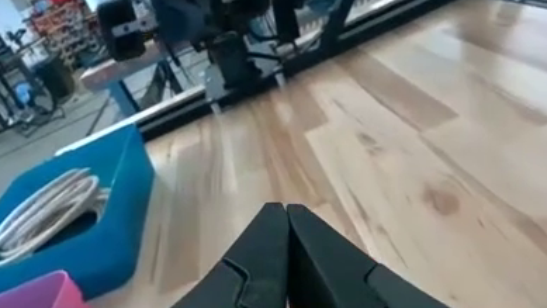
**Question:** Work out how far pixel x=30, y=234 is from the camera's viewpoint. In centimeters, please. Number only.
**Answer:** 44.8

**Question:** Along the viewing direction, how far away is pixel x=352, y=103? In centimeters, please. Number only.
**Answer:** 54.0

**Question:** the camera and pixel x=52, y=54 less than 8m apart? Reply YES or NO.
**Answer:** YES

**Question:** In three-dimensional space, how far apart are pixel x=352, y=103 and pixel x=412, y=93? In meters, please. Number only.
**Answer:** 0.071

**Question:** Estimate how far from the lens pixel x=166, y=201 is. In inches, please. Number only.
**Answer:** 20.5

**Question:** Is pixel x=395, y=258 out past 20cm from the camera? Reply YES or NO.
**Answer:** YES

